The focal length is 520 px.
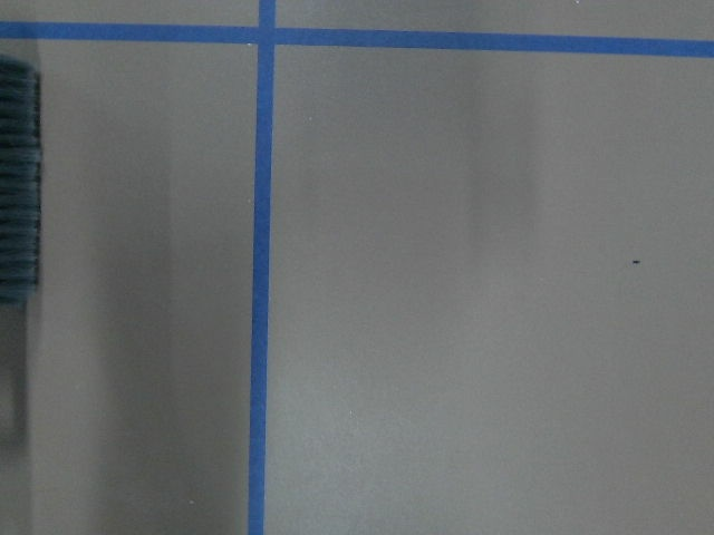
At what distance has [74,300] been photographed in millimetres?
316

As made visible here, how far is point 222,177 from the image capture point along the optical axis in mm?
313

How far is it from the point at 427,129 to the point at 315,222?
0.088 metres

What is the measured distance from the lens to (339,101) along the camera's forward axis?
12.24 inches

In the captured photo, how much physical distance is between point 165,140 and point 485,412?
0.257 meters

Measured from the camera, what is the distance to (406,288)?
1.038 feet

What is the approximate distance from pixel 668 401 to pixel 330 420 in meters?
0.211

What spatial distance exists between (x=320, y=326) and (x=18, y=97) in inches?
8.81

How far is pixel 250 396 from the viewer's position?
0.319m

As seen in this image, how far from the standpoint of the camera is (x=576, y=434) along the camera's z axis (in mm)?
321

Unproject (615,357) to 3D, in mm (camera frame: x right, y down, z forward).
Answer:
(159, 57, 319)

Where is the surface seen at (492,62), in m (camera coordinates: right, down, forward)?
(0.081, -0.122, 0.310)

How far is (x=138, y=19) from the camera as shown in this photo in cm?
30.8

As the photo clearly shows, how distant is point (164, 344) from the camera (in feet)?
1.041

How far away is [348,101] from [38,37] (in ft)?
0.625

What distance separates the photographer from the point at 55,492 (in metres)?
0.321

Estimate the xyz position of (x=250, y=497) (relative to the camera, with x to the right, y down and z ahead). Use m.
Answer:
(-0.067, 0.145, 0.322)

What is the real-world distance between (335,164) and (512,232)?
11.6cm
